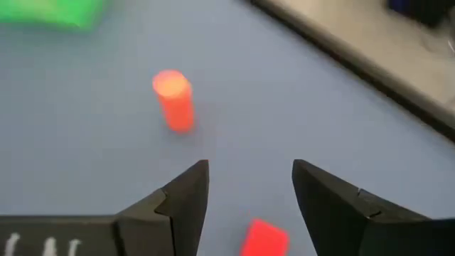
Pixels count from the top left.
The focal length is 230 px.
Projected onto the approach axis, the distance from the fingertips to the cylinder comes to 9.0cm.
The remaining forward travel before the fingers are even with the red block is 2.7cm.
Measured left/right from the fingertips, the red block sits 1.6cm right.
